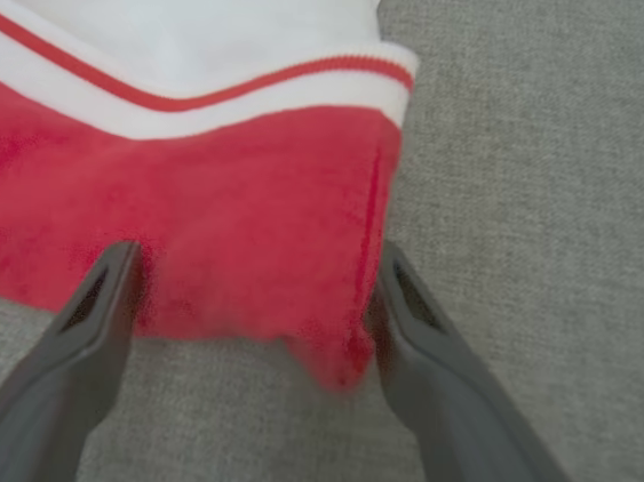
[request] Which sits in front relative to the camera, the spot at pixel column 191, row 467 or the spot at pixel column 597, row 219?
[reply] the spot at pixel column 191, row 467
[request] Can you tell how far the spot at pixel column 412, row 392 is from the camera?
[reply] around 3.2 inches
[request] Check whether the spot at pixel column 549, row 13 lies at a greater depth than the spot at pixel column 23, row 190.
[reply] yes
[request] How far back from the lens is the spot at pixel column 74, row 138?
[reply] around 4.5 inches
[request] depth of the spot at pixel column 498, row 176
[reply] around 4.9 inches
